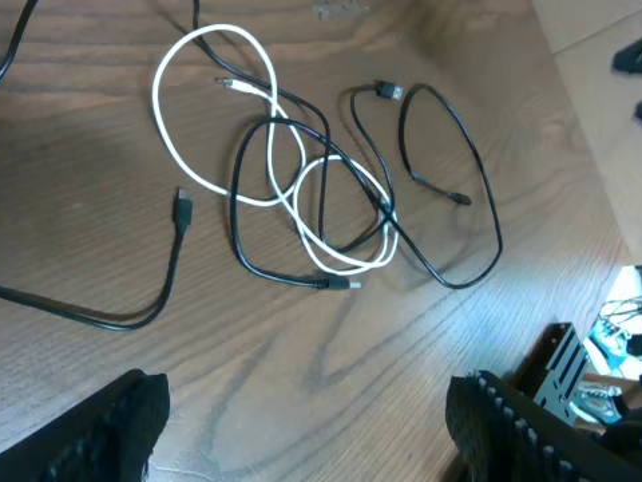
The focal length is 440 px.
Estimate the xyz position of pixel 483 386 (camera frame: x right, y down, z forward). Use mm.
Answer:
(32, 29, 87)

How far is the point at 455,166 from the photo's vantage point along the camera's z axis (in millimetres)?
494

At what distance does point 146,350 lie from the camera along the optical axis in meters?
0.244

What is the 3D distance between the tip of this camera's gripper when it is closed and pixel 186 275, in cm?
19.1

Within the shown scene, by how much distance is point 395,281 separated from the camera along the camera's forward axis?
15.37 inches

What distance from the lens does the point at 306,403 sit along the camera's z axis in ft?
1.001

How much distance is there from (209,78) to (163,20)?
4.7 cm

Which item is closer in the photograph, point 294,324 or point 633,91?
point 294,324

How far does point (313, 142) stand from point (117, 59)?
157mm

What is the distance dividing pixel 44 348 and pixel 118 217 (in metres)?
0.079

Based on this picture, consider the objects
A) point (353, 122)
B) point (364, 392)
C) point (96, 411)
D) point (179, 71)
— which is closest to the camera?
point (96, 411)

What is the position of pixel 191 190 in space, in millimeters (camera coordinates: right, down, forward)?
(-84, -33, 282)

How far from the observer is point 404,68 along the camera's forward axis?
1.540ft

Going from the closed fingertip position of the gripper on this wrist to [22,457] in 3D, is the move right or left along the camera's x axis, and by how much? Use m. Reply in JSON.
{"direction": "left", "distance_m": 0.038}

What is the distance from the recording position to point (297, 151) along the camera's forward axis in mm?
348

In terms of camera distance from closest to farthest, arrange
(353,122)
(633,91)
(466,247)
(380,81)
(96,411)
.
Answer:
(96,411), (353,122), (380,81), (466,247), (633,91)

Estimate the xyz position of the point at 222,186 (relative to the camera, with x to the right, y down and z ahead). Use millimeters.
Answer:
(-68, -37, 298)

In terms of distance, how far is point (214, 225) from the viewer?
28.8cm

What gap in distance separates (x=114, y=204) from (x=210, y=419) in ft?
0.460

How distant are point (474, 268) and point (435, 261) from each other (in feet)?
0.221

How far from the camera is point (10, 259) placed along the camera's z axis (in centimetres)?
21.1

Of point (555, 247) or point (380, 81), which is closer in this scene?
point (380, 81)

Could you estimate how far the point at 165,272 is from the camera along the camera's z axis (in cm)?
26.0

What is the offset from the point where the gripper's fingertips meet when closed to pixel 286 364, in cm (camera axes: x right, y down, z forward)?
(-2.1, 5.2, 20.6)

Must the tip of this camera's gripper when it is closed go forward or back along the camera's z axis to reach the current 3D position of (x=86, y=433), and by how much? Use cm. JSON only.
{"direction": "back", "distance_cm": 2.8}

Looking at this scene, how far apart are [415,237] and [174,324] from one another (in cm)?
24.8

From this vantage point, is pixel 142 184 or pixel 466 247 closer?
pixel 142 184
